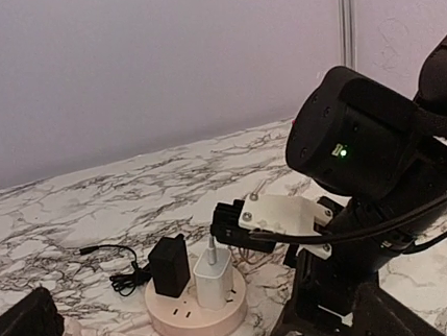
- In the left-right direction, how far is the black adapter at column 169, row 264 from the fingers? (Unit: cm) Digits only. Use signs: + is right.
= -3.0
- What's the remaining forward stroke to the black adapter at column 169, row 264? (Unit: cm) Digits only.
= 15.8
